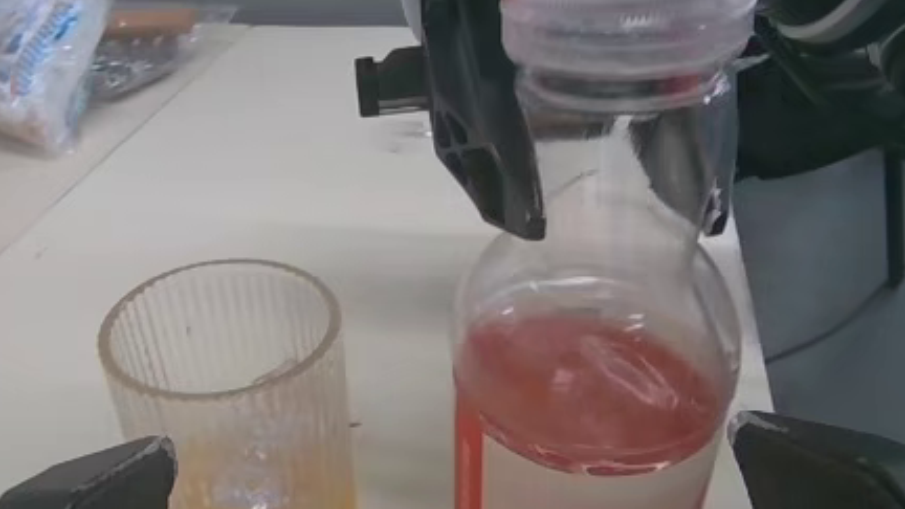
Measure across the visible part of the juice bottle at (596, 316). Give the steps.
Actual span ≈ 5.9 cm
Endpoints: (458, 310), (736, 324)
Span in the image = √((736 − 458)² + (324 − 310)²) = 278 px
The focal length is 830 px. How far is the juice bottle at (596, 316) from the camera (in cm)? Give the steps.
Distance = focal length × actual span / span in the image = 830 × 5.9 / 278 = 17.6 cm
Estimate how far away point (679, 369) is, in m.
0.166
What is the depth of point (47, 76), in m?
0.531
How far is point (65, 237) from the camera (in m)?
0.469
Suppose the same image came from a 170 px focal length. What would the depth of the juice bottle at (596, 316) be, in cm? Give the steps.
Distance = focal length × actual span / span in the image = 170 × 5.9 / 278 = 3.6 cm
